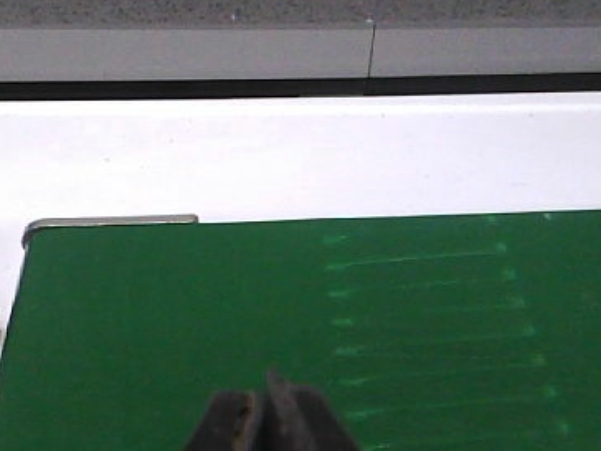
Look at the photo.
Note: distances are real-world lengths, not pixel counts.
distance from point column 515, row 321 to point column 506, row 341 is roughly 1.2 centimeters
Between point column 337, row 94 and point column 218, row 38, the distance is 9.0 centimeters.
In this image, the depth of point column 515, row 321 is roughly 33.2 centimeters.
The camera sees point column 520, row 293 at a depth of 34.2 centimeters.
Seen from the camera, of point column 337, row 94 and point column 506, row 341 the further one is point column 337, row 94.
